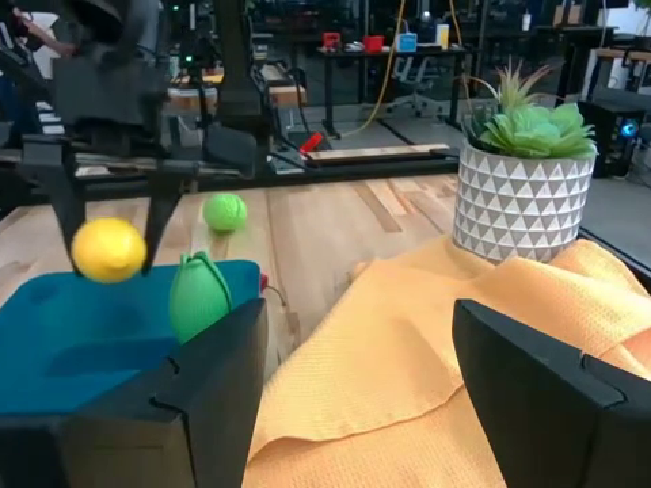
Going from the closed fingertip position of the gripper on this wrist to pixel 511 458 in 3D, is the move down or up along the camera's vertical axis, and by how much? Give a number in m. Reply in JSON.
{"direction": "down", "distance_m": 0.021}

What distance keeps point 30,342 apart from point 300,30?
14.397ft

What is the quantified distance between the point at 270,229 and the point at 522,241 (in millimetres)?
302

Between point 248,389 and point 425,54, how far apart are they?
188.99 inches

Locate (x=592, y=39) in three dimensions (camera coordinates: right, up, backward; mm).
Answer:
(2333, 1786, -3803)

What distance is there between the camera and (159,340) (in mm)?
376

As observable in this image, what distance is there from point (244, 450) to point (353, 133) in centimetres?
445.3

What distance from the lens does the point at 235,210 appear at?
0.553m

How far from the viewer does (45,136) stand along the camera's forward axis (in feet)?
0.893

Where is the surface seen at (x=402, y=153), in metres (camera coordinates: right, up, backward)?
(0.141, 0.166, -0.811)

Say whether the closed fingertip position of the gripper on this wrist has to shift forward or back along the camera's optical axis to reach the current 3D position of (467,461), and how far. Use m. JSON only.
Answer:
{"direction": "forward", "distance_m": 0.161}

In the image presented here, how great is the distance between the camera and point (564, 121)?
41.1 cm

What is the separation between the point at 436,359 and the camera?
0.331 m

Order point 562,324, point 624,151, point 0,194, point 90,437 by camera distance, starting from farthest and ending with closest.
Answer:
point 624,151
point 0,194
point 562,324
point 90,437

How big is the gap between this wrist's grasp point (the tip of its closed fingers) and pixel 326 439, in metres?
0.207

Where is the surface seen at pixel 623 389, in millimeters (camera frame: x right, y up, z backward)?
(43, -21, -62)

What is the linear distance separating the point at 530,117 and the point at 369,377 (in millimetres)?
288

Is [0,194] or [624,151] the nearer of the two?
[0,194]

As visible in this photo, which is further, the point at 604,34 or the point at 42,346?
the point at 604,34

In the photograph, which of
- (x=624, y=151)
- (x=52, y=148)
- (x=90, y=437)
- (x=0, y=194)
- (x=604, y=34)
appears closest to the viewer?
(x=90, y=437)

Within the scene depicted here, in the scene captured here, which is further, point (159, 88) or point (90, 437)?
point (159, 88)

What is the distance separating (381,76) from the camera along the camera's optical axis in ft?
15.530

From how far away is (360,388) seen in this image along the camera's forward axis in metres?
0.318

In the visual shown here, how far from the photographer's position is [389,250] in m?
0.520

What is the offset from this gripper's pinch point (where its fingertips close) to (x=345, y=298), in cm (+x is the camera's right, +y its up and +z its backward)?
(0.6, -3.1, -28.8)

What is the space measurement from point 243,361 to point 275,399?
23.3 cm

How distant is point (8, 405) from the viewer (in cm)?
25.6
